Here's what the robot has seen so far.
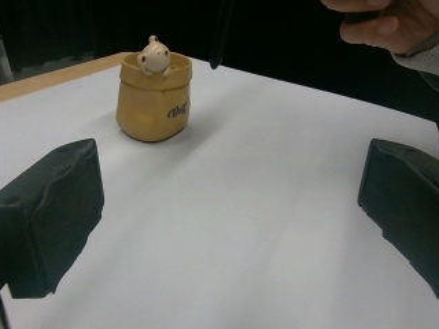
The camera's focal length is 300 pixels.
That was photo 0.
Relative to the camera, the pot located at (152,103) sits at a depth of 30 cm.
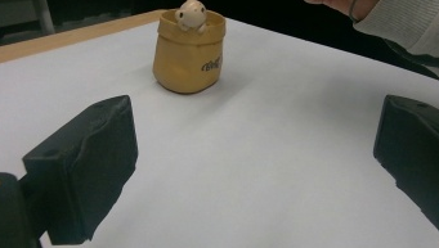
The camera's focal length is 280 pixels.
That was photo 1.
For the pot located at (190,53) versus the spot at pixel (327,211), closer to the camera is the spot at pixel (327,211).
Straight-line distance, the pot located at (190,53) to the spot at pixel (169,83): 4 cm.
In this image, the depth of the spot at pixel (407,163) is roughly 8 cm.
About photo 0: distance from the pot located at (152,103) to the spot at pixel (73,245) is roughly 24 cm
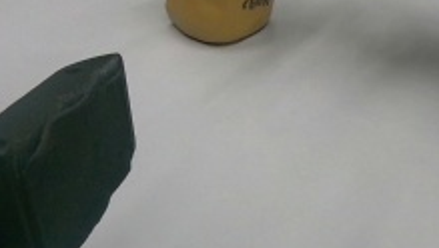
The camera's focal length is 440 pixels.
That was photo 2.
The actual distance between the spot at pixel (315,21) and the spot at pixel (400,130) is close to 15 cm.
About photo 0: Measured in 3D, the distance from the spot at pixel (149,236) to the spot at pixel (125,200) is 4 cm.
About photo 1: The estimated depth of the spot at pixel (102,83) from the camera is 33 cm.
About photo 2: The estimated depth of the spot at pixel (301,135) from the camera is 25 cm.
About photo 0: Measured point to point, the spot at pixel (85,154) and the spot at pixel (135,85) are 23 cm apart.
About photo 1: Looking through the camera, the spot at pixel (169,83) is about 32 cm away.
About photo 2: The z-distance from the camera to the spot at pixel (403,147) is 25 cm.
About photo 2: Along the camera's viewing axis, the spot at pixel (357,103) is 28 cm out.
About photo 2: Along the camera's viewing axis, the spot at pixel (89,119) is 8 cm out.
